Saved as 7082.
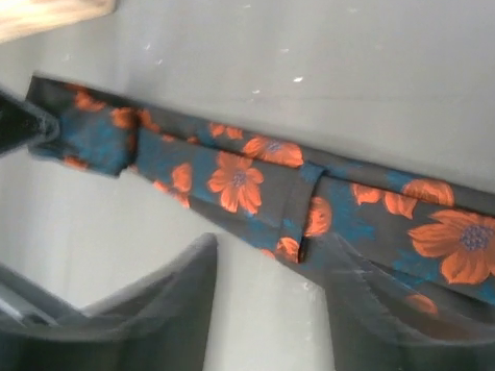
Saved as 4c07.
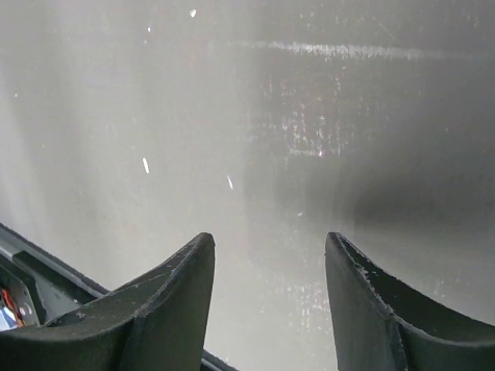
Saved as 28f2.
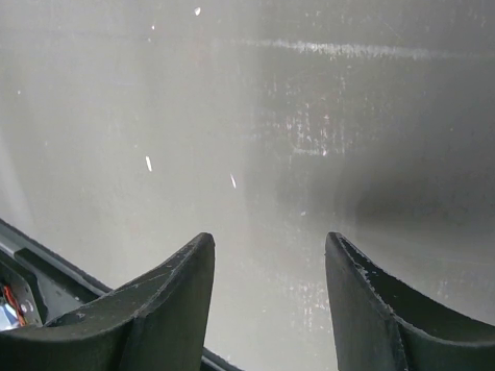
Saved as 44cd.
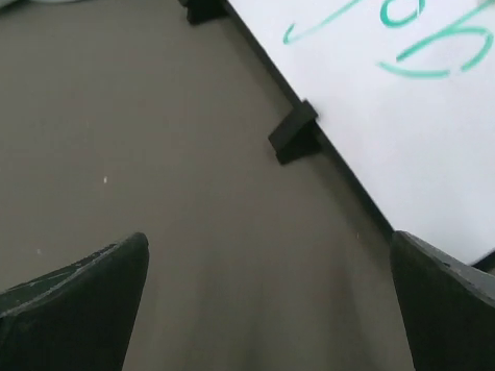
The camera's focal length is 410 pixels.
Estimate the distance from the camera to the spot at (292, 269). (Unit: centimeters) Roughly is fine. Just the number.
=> 21
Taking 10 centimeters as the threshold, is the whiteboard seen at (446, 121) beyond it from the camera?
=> Yes.
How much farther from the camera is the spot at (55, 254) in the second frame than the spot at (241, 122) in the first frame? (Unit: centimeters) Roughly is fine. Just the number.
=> 12
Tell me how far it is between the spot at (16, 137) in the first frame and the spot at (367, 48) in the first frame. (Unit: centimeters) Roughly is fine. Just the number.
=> 23
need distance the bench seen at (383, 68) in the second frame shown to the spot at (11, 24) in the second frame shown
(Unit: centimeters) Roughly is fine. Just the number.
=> 25
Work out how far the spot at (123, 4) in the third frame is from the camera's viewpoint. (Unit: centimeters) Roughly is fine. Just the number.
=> 19
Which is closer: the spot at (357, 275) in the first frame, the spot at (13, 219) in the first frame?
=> spot at (357, 275) in the first frame
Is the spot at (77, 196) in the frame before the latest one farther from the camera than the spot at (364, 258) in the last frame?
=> Yes.
